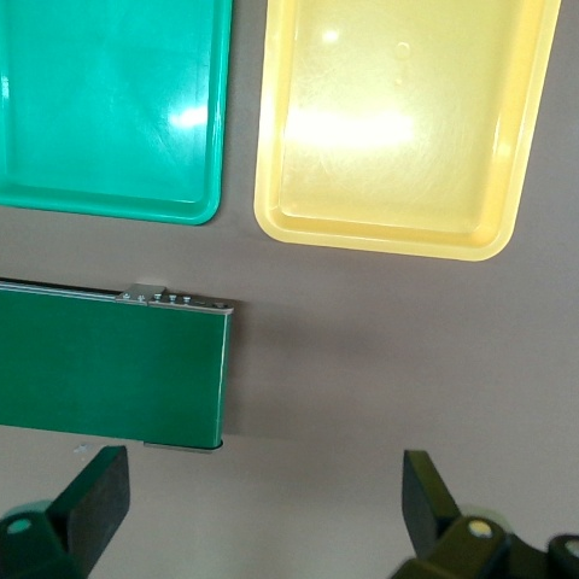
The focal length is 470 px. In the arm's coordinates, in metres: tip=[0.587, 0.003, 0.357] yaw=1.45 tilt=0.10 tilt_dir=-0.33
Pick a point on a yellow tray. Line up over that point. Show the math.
Yellow tray: at (401, 103)
Going straight down, the gripper lands at: (295, 275)
Gap right in the image ≈ 0.109 m
Gap up in the image ≈ 0.178 m
Image right, in the arm's axes = (cos(yaw), sin(yaw)) = (cos(1.45), sin(1.45)) = (0.121, 0.993)
Image up, in the arm's axes = (-sin(yaw), cos(yaw)) = (-0.993, 0.121)
Move = gap right * image right + gap up * image up = 0.109 * (0.121, 0.993) + 0.178 * (-0.993, 0.121) = (-0.164, 0.130) m
Target = tip + move = (0.587, 0.003) + (-0.164, 0.130) = (0.423, 0.133) m
Length of the move = sqrt((-0.164)^2 + 0.130^2) = 0.209 m
Lined up before the move (within 0.02 m)? 0.209 >= 0.02, so no
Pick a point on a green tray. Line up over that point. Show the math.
Green tray: at (98, 97)
Going straight down, the gripper lands at: (295, 275)
Gap right in the image ≈ -0.199 m
Gap up in the image ≈ 0.187 m
Image right, in the arm's axes = (cos(yaw), sin(yaw)) = (cos(1.45), sin(1.45)) = (0.121, 0.993)
Image up, in the arm's axes = (-sin(yaw), cos(yaw)) = (-0.993, 0.121)
Move = gap right * image right + gap up * image up = -0.199 * (0.121, 0.993) + 0.187 * (-0.993, 0.121) = (-0.210, -0.175) m
Target = tip + move = (0.587, 0.003) + (-0.210, -0.175) = (0.377, -0.172) m
Length of the move = sqrt((-0.210)^2 + (-0.175)^2) = 0.273 m
Lined up before the move (within 0.02 m)? 0.273 >= 0.02, so no
